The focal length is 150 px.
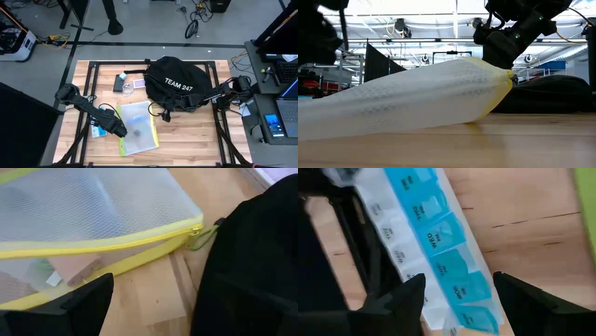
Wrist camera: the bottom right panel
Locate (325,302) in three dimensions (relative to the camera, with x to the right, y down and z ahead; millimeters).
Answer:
(-255, 101, 308)

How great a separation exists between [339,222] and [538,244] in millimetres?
268

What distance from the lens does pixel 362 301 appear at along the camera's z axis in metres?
0.30

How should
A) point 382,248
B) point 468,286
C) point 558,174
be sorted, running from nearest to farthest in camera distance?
point 558,174 → point 468,286 → point 382,248

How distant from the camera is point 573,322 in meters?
0.05

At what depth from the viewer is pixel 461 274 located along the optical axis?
0.491 feet

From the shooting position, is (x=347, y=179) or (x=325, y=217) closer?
(x=347, y=179)

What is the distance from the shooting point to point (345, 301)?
13.12 inches

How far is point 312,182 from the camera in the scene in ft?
0.45

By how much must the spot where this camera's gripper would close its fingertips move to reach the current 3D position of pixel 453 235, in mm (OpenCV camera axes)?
(-5, -36, 31)

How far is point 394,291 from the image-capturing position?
7.4 centimetres

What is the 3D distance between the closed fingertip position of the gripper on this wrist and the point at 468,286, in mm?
43

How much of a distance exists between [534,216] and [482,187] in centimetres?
5.3

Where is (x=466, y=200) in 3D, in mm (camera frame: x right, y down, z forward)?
(18, -52, 149)

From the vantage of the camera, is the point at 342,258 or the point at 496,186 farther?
the point at 342,258

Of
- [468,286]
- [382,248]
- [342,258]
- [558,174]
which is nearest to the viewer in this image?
[558,174]

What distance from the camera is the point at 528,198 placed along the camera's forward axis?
0.13 m

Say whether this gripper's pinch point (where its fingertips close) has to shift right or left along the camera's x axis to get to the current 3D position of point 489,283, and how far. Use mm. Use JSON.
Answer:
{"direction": "right", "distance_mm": 30}

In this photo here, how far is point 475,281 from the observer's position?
0.14 m

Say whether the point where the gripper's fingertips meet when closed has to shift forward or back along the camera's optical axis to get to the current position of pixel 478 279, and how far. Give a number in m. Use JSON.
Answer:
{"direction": "forward", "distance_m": 0.034}

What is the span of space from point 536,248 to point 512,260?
0.079 ft

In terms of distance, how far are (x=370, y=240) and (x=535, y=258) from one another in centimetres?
20.8

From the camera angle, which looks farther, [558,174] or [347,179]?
[347,179]

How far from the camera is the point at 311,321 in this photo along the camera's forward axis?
3.5cm

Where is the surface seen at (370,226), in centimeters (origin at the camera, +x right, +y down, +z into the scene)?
(-10.9, -3.7, 20.9)

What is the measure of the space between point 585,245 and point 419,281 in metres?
0.13
